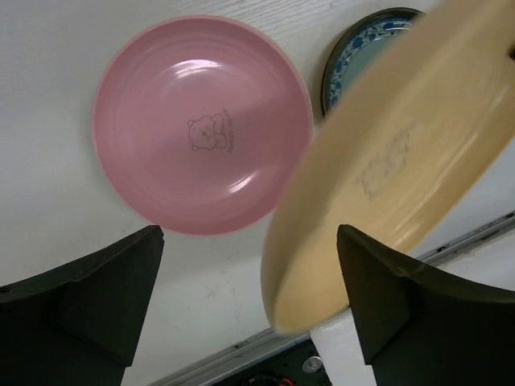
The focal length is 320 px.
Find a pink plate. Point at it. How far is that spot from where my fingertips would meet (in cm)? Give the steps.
Where the fingertips would meet: at (247, 231), depth ≈ 14.9 cm
Pink plate: at (203, 112), depth ≈ 30.1 cm
Forward = object depth - fingertip depth = 30.1 - 14.9 = 15.2 cm
Right of the fingertips ≈ -4.8 cm
Down from the fingertips ≈ -9.7 cm
Straight-line distance = √(forward² + right² + down²) = √(15.2² + (-4.8)² + (-9.7)²) = 18.7 cm
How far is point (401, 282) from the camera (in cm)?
8.2
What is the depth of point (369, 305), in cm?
10.6
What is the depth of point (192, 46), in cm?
27.6
